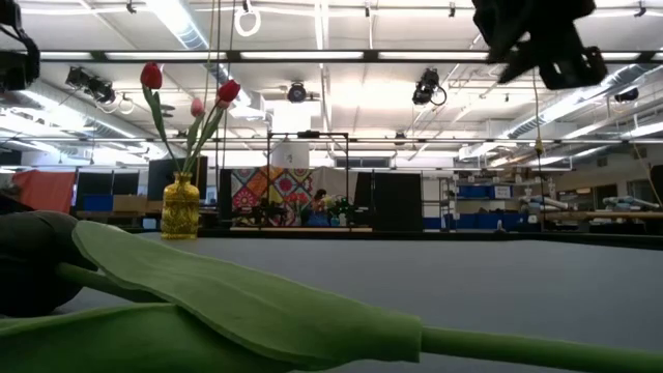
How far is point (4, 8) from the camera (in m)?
0.512
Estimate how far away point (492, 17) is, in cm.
37.3
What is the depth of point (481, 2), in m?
0.373
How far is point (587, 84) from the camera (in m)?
0.344
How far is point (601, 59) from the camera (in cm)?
32.1
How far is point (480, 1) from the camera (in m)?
0.373
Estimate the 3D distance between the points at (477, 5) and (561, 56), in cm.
11.2
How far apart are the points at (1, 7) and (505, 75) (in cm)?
70.8
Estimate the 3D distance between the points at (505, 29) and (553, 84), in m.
0.122
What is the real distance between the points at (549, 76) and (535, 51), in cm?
8.2
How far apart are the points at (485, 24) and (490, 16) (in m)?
0.011
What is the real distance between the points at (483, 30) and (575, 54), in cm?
10.7
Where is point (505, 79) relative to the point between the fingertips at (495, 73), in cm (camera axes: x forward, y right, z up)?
0.2, 0.9, -0.5
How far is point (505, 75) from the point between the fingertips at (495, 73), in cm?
1.3
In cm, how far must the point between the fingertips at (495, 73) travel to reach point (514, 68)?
1.9
